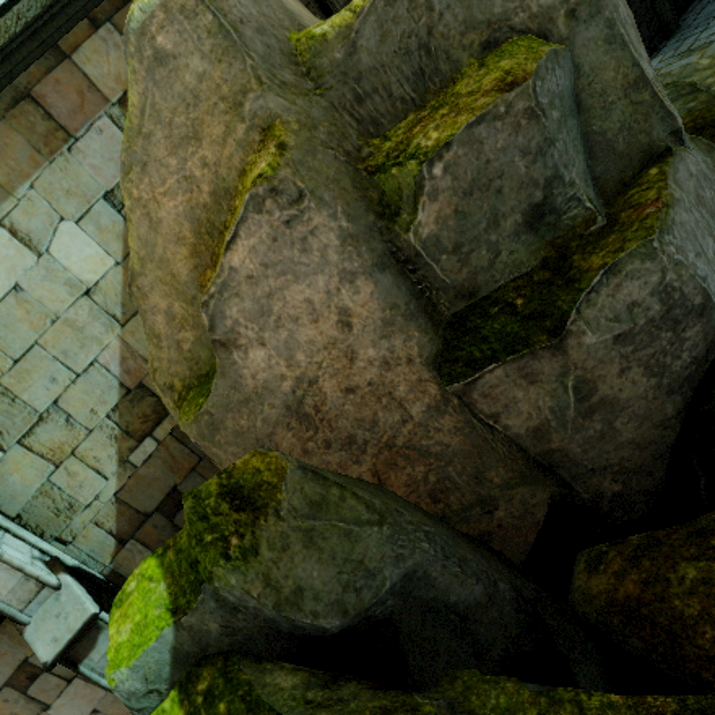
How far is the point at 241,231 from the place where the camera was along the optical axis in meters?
4.25

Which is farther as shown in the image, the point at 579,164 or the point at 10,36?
the point at 10,36

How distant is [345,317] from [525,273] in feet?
4.95

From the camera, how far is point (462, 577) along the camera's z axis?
3.79m

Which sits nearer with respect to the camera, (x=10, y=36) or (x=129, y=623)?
(x=129, y=623)

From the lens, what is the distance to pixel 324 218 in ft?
14.0

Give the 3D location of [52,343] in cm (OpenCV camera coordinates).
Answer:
(-379, -16, 623)

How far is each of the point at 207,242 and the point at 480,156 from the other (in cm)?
244

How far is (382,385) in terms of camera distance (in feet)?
15.4

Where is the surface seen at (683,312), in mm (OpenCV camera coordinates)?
(2431, -310, 4150)

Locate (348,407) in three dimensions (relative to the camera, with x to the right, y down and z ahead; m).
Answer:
(-0.09, 0.47, 4.73)

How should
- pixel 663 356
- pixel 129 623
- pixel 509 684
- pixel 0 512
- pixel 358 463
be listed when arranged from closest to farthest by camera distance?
1. pixel 509 684
2. pixel 129 623
3. pixel 663 356
4. pixel 358 463
5. pixel 0 512

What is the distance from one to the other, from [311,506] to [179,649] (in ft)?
4.38

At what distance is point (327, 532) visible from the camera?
3.43m

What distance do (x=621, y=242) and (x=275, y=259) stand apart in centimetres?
262

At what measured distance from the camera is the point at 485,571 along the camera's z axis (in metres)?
4.11

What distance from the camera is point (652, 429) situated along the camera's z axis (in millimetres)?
4592

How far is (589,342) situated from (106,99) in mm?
6056

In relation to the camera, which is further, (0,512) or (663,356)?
(0,512)

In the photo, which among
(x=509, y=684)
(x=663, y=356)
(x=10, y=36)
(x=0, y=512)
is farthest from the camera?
(x=0, y=512)

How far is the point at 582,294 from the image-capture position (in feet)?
13.1

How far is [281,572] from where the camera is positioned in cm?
329

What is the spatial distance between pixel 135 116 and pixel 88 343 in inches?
117
